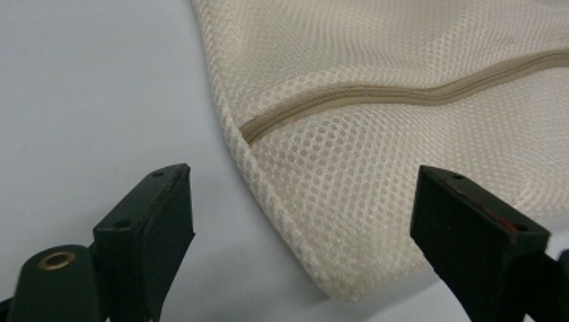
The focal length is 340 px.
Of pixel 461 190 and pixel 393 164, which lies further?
pixel 393 164

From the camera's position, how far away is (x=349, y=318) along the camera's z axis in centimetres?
12.6

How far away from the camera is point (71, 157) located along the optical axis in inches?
5.20

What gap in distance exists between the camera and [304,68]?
0.174m

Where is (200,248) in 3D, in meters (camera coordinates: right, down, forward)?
(-0.031, 0.032, 0.124)

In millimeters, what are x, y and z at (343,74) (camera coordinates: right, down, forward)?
(30, -44, 176)

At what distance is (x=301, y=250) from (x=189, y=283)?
0.138ft

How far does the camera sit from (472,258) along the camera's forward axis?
3.02 inches

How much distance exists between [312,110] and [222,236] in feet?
0.235

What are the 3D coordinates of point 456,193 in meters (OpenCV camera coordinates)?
(0.041, 0.008, 0.083)

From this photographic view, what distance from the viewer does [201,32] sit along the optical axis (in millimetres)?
179

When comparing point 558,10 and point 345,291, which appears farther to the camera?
point 558,10

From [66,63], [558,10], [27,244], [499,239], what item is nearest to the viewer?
[499,239]

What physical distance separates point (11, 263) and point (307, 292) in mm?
102

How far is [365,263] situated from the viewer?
13.3 centimetres

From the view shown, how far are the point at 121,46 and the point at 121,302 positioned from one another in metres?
0.140

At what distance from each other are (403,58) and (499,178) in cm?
8.2

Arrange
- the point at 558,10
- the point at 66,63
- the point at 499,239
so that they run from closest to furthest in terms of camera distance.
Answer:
the point at 499,239, the point at 66,63, the point at 558,10

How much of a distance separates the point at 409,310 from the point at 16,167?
160 millimetres

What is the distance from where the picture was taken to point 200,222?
13.0cm

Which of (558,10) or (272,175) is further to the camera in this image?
(558,10)

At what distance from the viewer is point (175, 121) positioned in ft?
0.496

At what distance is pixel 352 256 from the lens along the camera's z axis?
0.133 m
